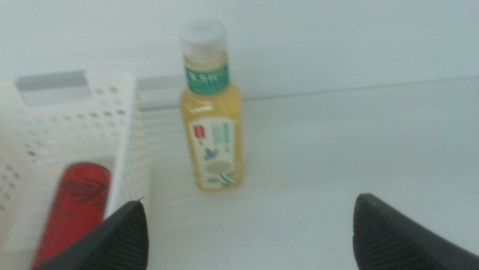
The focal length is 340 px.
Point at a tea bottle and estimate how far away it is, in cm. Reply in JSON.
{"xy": [212, 128], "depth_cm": 32.1}
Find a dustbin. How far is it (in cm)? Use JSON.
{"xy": [112, 105], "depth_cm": 37.3}
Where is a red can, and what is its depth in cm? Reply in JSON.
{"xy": [75, 210], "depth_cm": 33.3}
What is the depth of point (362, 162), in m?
0.43
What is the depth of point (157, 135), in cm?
48.1
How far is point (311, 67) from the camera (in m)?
0.51
